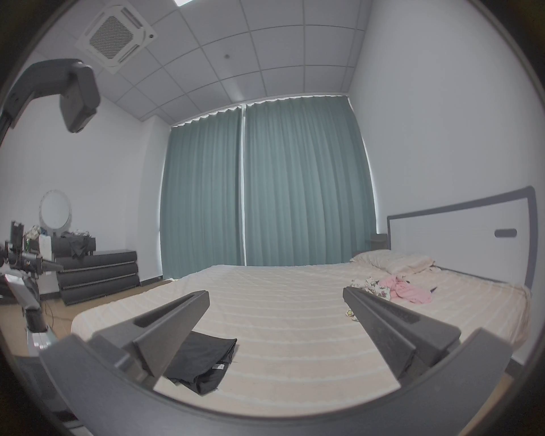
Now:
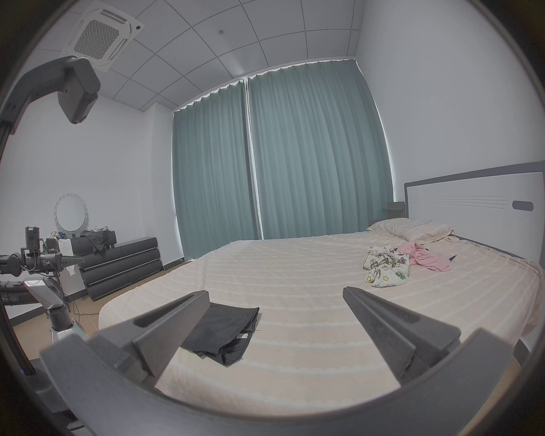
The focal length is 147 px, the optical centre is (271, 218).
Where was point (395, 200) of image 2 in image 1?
[378, 232]
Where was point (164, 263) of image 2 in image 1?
[142, 279]
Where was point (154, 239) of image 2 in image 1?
[134, 253]
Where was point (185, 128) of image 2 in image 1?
[180, 145]
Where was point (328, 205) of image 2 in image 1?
[313, 235]
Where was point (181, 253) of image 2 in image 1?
[160, 271]
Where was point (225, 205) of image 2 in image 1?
[210, 227]
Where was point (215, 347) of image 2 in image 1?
[190, 375]
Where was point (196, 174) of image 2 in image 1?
[185, 192]
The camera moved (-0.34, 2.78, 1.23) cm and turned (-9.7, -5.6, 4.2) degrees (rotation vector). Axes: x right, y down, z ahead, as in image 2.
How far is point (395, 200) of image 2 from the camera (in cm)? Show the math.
Same point in image 1: (378, 232)
Lens distortion: too large to triangulate
Estimated depth ≈ 149.8 cm
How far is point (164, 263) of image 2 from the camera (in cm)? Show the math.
Same point in image 1: (142, 279)
Lens distortion: too large to triangulate
Estimated depth ≈ 198.1 cm
